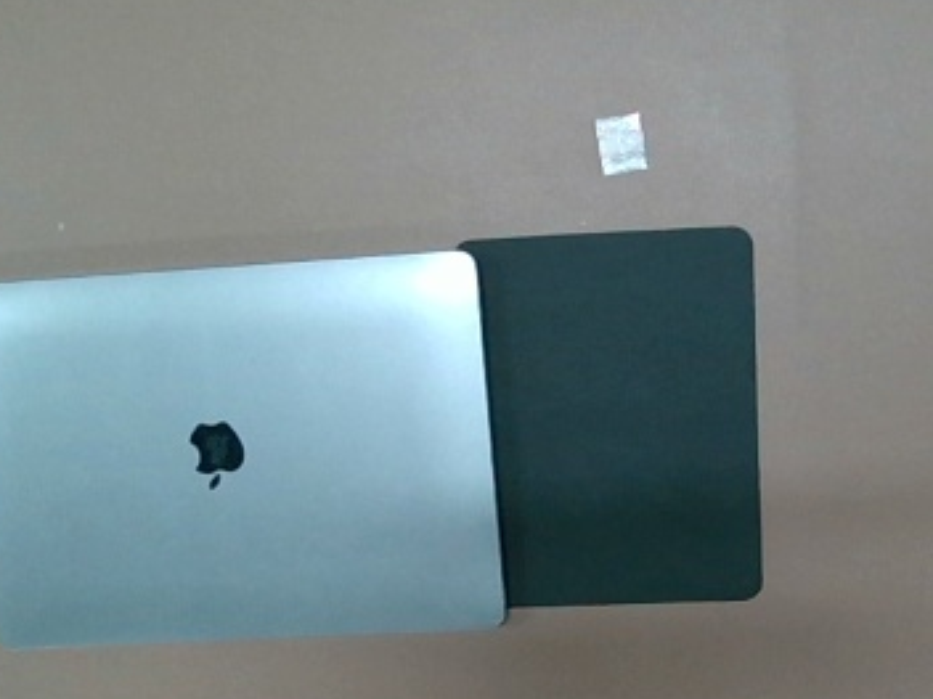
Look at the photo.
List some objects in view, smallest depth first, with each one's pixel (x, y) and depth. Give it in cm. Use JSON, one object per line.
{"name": "small white paper piece", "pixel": [621, 141], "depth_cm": 54.5}
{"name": "black mouse pad", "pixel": [624, 366], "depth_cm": 56.2}

